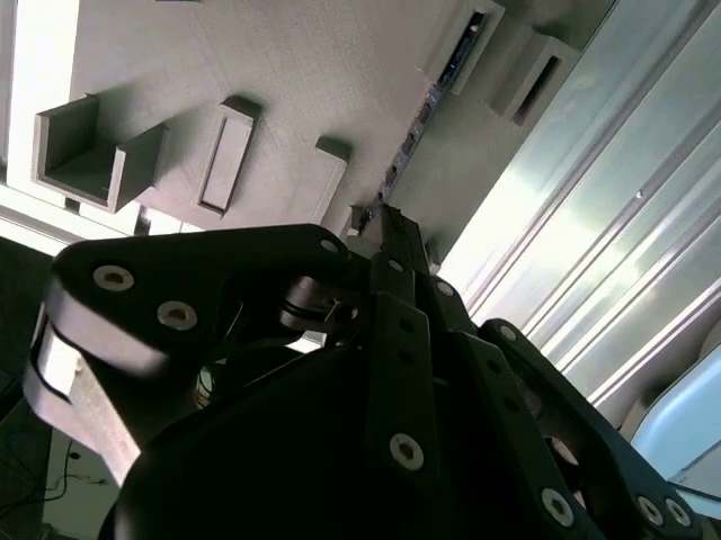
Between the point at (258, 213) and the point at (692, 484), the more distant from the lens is the point at (692, 484).
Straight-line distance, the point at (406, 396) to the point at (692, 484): thirty-four centimetres.
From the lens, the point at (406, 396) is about eight centimetres away.
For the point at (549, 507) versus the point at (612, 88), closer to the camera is the point at (549, 507).
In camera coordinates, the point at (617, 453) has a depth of nine centimetres.
